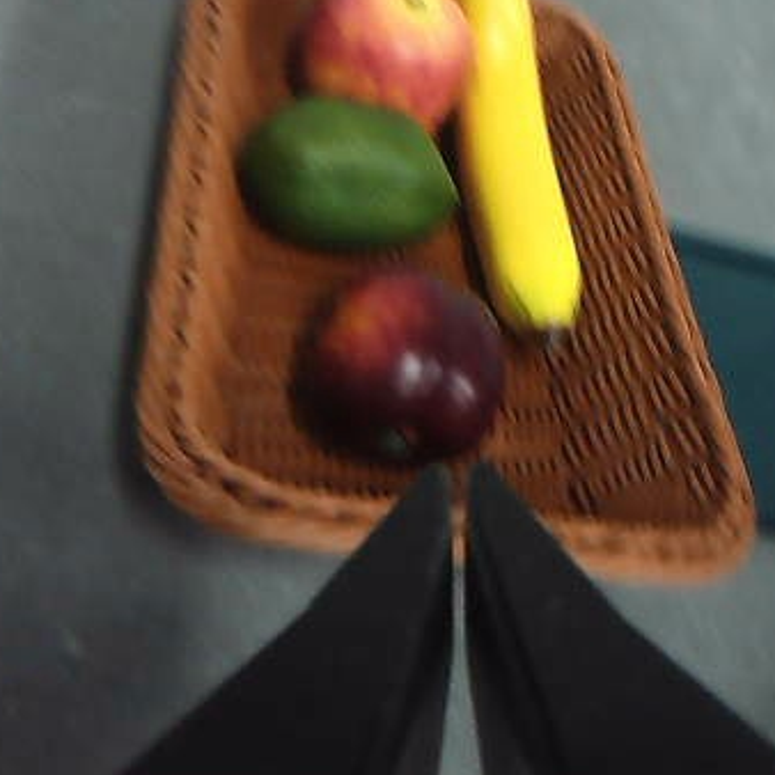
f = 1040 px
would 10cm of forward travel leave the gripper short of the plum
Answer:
Yep
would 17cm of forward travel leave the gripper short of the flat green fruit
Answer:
Yep
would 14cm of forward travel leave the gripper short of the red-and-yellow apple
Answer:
Yep
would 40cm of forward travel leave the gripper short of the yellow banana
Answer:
Nope
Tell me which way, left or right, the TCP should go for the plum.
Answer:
Left
